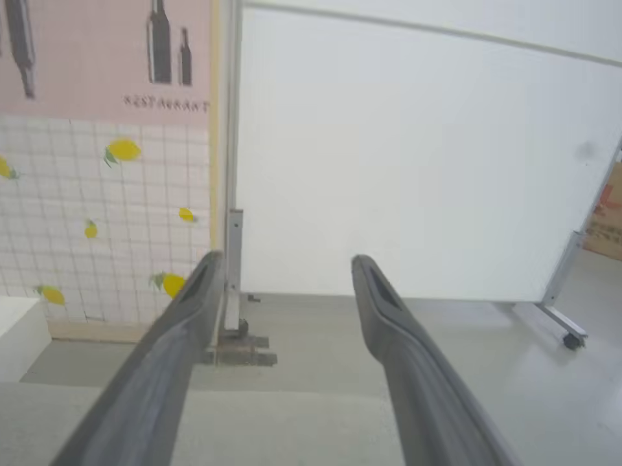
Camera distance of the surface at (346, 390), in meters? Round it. Approximately 0.85 meters.
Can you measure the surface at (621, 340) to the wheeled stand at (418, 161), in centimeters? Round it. Close to 101 centimeters.
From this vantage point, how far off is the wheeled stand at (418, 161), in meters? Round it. Approximately 0.97 meters.
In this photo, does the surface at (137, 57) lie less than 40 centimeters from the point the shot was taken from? No
